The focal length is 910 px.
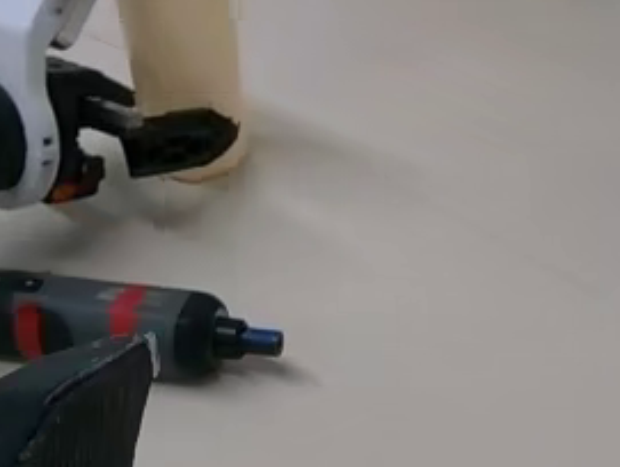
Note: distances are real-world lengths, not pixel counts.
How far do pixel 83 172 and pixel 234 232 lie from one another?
74 mm

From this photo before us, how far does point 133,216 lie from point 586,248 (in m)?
0.207

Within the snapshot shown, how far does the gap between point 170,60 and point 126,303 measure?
0.146 metres

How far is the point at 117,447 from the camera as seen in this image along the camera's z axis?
0.091 m

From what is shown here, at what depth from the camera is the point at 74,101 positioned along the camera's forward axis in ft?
1.325

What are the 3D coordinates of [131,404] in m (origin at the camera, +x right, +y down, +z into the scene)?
(-0.019, 0.018, 0.096)

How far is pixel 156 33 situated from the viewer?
0.417 m

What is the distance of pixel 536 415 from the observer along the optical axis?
309 millimetres

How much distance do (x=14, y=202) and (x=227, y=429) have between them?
0.495ft

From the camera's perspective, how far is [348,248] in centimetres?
39.8

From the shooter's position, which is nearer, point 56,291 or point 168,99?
point 56,291

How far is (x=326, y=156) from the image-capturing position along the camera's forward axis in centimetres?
46.3

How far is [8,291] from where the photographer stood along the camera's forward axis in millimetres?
332

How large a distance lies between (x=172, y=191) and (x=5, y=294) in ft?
0.423

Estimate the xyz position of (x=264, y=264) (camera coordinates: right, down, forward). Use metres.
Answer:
(-0.019, 0.014, 0.391)

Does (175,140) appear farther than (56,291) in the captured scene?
Yes

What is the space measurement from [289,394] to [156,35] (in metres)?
0.184

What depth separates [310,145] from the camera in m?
0.475

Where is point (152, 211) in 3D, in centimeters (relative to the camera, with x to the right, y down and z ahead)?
(-7.3, -1.0, 43.0)

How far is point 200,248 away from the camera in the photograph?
40.4cm
